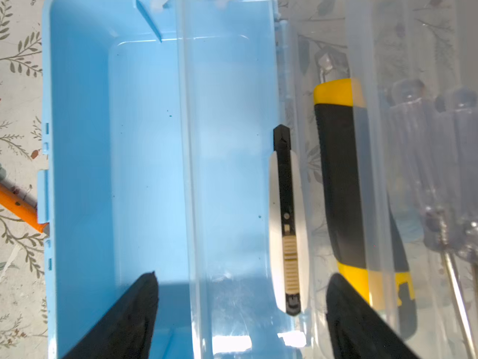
Were the photo printed and hung upside down on a wall, which of the yellow-black knife at (x=341, y=168) or the slim white knife at (x=285, y=222) would be seen nearer the ceiling?
Answer:
the slim white knife
If this photo were mirrored horizontally, on which side of the yellow-black knife at (x=341, y=168) would the gripper appear, left or right?
Answer:
right
